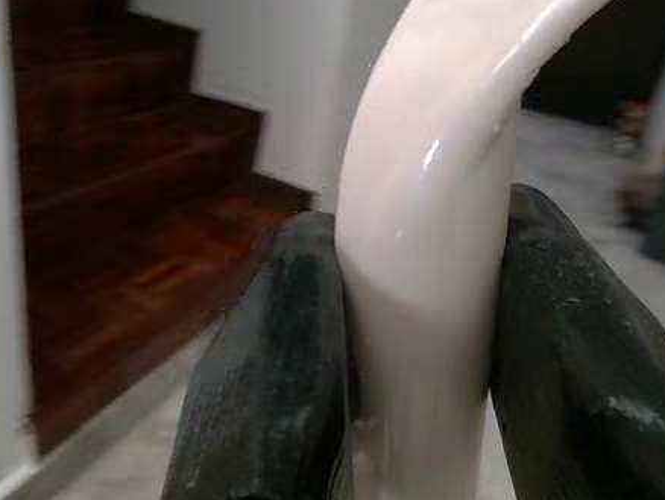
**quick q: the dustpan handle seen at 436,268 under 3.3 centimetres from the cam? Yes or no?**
No

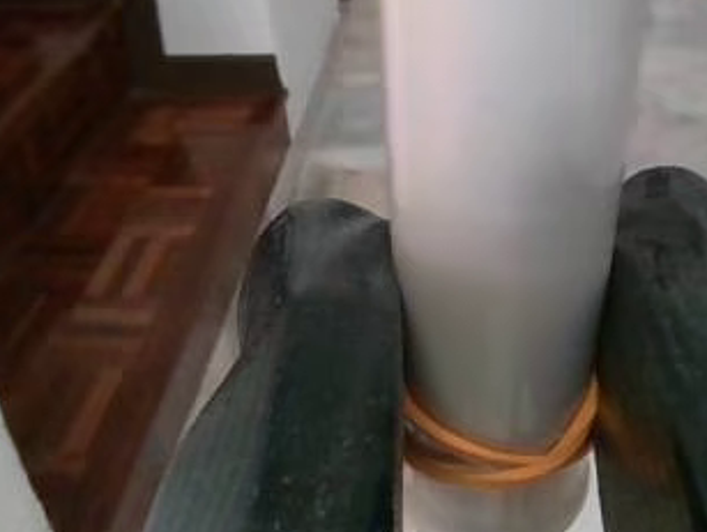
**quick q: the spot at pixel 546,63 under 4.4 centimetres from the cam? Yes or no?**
No

